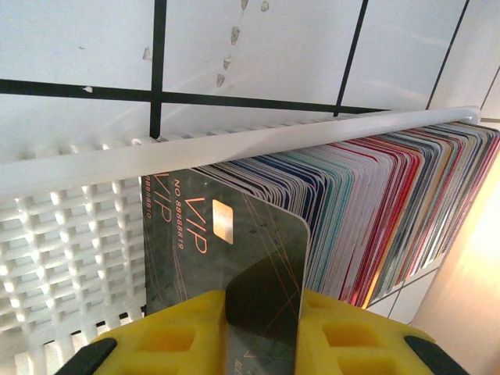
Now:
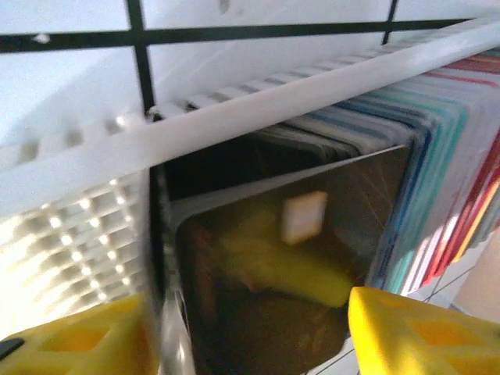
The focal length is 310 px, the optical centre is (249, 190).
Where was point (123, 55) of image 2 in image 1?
[143, 105]
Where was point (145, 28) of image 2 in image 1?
[162, 91]
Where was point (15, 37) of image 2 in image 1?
[72, 86]
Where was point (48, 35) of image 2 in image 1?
[93, 88]
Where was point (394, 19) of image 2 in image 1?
[341, 104]
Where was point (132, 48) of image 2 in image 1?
[150, 102]
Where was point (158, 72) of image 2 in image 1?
[165, 120]
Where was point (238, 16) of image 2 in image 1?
[228, 89]
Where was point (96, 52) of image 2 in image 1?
[124, 102]
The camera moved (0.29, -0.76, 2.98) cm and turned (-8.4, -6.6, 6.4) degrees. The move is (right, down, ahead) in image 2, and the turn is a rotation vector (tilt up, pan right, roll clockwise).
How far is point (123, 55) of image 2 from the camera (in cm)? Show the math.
Same point in image 1: (143, 105)
Lens distortion: small
Corrected for the turn = (143, 105) rotated by (8.4, 6.6, -6.4) degrees = (166, 69)
Shift in x = 166 − 123 = 43 px
Pixels from centre = 166 − 249 = -83 px
Depth = (focal length × move right − pixels from centre × move ahead) ÷ shift = (310 × 0.29 − (-83) × 2.98) ÷ 43 = (89.9 − (-247.34)) ÷ 43 = 337.24 ÷ 43 = 7.8 cm
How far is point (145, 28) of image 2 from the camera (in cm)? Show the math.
Same point in image 1: (162, 91)
Lens distortion: small
Corrected for the turn = (162, 91) rotated by (8.4, 6.6, -6.4) degrees = (182, 51)
Shift in x = 182 − 145 = 37 px
Pixels from centre = 182 − 249 = -67 px
Depth = (focal length × move right − pixels from centre × move ahead) ÷ shift = (310 × 0.29 − (-67) × 2.98) ÷ 37 = (89.9 − (-199.66)) ÷ 37 = 289.56 ÷ 37 = 7.8 cm
